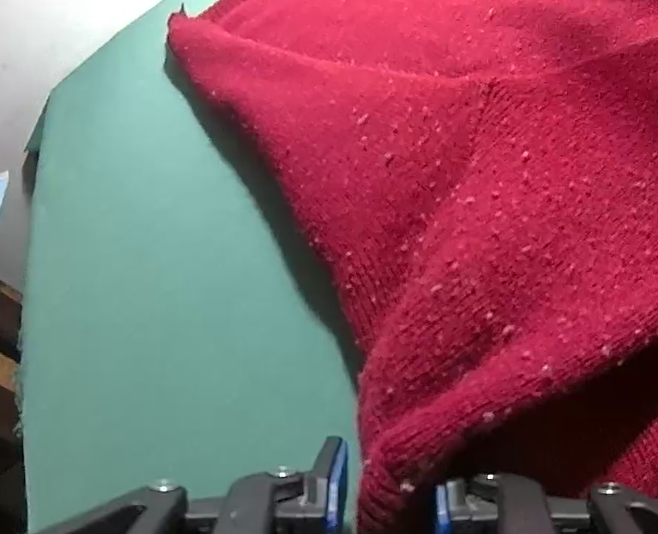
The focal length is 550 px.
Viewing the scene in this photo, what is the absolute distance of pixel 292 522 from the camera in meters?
0.10

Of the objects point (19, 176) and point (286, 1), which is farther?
point (19, 176)

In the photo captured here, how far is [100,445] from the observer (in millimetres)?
259

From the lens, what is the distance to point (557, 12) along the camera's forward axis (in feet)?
0.89

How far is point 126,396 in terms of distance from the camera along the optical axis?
267 millimetres

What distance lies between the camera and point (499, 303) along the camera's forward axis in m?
0.16

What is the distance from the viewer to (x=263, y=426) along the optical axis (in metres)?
0.22

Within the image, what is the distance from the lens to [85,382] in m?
0.29

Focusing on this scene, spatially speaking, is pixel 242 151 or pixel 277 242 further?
pixel 242 151

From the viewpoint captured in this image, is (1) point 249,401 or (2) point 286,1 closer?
(1) point 249,401

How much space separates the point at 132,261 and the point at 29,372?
0.11 meters

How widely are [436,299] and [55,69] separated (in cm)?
74.7

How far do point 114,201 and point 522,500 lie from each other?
1.220ft

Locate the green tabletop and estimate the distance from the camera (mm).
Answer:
[162, 269], 311 mm

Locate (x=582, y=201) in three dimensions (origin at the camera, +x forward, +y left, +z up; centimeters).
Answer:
(17.8, -8.8, 2.4)

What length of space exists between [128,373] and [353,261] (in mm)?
149

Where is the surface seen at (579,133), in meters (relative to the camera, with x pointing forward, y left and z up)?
(0.197, -0.097, 0.055)

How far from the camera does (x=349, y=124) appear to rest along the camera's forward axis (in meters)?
0.24
